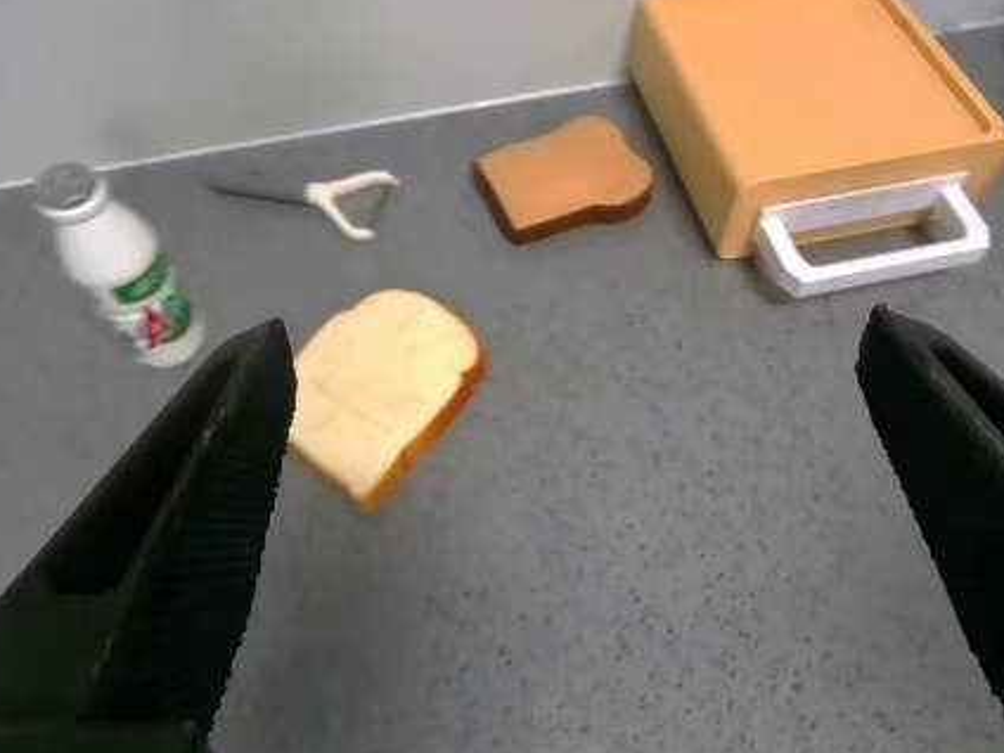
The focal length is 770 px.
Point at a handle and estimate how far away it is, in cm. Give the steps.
Location: (938, 195)
Edges: (761, 256), (980, 216)
Apparent span = sqrt((980 - 761)**2 + (256 - 216)**2) = 223 px
True span ~ 15.1 cm
Distance = focal length * true span / apparent span = 770 * 15.1 / 223 = 52.1 cm
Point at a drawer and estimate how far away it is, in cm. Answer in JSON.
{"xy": [811, 100], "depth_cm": 52.4}
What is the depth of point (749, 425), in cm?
47.6
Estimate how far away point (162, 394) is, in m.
0.489
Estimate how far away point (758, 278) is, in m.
0.536
